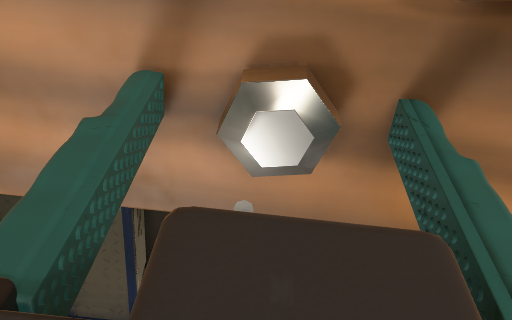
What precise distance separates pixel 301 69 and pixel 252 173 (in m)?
0.04

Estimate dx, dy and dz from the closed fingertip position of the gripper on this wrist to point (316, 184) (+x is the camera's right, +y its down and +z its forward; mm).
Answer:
(16, 28, 17)

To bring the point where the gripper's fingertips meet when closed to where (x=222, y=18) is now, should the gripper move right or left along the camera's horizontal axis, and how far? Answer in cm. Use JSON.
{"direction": "left", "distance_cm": 1.9}

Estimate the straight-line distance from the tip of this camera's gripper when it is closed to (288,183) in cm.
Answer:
3.3

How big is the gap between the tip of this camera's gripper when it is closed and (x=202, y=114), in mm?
28

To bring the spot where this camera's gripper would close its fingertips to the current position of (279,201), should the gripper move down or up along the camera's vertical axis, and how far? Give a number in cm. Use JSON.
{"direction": "down", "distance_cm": 3.5}

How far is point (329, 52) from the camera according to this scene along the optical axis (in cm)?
15.6

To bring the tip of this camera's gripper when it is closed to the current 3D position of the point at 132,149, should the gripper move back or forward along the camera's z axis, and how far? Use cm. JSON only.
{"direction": "back", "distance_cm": 3.8}

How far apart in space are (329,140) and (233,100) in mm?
35

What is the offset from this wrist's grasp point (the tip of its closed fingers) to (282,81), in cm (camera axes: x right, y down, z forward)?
(0.0, -0.6, -1.8)

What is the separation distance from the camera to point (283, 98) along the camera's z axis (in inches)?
5.86

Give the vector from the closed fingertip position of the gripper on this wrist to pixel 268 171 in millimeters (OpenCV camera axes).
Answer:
(-4, 23, -3)

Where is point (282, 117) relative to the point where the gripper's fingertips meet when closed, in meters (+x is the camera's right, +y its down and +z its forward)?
(0.000, 0.005, -0.018)

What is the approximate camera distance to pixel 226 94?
0.545 ft

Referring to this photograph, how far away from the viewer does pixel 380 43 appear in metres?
0.15

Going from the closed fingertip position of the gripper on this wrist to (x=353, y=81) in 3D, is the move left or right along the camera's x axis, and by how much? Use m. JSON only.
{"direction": "right", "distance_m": 0.025}

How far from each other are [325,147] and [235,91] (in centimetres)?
3.6

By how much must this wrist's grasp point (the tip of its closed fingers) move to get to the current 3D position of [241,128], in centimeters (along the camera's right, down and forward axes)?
(-1.3, 0.9, -1.3)

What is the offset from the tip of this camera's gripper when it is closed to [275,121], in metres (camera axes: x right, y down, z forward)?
(-0.002, 0.007, -0.017)

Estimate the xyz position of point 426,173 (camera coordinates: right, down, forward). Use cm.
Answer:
(4.6, 0.4, 12.8)
